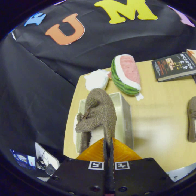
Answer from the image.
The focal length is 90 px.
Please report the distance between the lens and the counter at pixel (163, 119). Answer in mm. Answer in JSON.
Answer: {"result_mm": 302}
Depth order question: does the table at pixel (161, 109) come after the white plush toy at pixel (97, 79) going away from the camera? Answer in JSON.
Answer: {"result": false}
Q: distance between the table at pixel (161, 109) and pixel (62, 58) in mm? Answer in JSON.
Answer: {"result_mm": 918}
